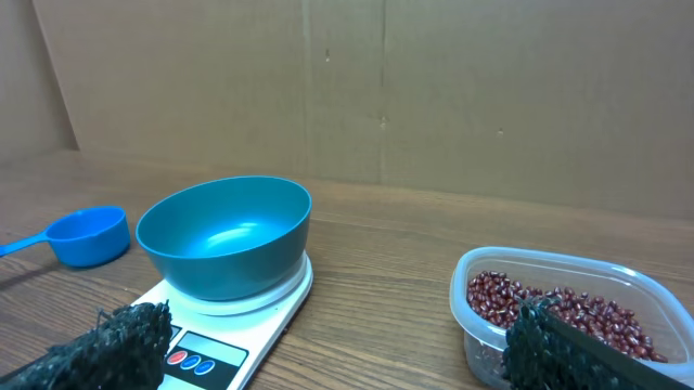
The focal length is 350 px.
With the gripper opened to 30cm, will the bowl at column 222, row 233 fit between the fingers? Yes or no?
yes
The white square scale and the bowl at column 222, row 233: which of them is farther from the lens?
bowl
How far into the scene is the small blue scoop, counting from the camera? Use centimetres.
42.2
